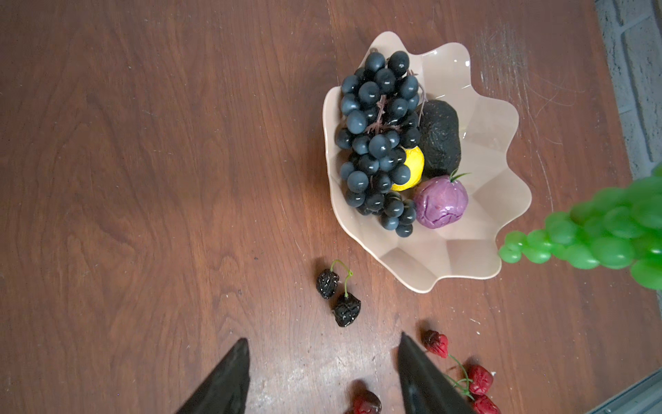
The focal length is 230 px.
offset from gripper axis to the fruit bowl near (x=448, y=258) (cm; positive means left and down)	-13.7, 6.7
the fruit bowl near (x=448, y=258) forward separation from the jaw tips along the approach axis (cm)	14.5
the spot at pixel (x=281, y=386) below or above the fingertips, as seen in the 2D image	below
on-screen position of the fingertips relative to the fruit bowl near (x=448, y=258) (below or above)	below
